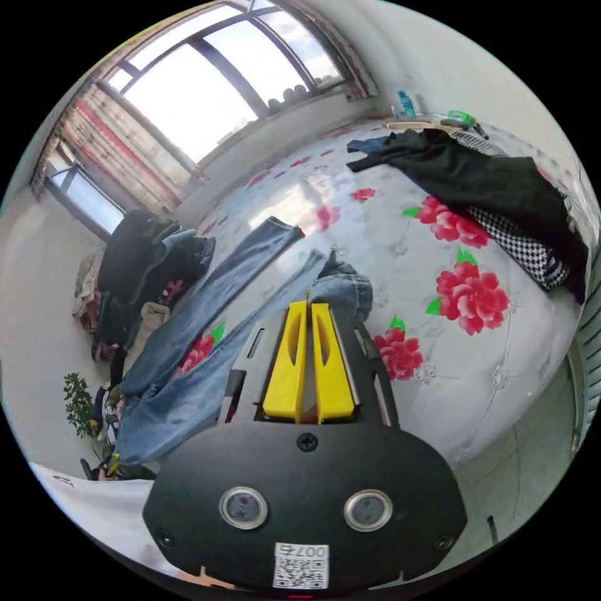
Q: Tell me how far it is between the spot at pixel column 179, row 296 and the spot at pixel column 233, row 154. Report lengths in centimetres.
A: about 146.2 cm
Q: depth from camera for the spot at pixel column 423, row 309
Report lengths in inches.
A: about 10.2 in
